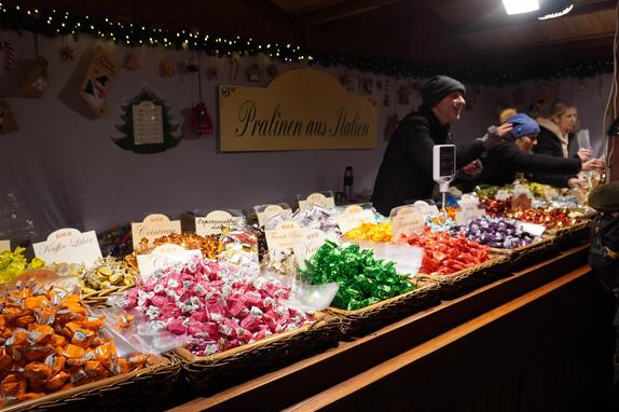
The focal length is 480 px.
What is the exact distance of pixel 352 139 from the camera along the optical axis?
16.8 feet

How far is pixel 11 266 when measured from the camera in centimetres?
150

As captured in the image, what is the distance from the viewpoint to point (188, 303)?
48.2 inches

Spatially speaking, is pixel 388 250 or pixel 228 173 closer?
pixel 388 250

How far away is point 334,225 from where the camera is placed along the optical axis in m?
2.17

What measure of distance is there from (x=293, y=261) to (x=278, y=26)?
3321mm

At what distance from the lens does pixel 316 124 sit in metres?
4.79

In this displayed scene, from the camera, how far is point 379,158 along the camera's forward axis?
17.9 feet

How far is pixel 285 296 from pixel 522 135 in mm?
2816

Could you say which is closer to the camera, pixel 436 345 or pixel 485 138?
pixel 436 345

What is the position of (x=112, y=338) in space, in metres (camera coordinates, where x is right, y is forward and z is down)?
(-0.46, 1.09, 0.31)

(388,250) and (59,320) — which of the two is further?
(388,250)

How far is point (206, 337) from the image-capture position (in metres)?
1.13

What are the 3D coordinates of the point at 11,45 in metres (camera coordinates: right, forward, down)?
(-1.92, 3.02, -1.03)

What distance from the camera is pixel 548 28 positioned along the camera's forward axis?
571cm

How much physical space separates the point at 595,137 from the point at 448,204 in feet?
14.2

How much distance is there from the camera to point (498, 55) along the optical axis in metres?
6.51

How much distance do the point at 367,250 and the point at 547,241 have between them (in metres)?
1.07

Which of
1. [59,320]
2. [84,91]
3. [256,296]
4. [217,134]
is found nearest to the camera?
[59,320]

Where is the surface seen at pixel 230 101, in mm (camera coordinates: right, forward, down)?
(-692, 4140, -908)

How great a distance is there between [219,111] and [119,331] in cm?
319

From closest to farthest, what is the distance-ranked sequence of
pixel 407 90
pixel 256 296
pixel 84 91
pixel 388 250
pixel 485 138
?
pixel 256 296 < pixel 388 250 < pixel 485 138 < pixel 84 91 < pixel 407 90

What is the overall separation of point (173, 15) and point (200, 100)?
684mm
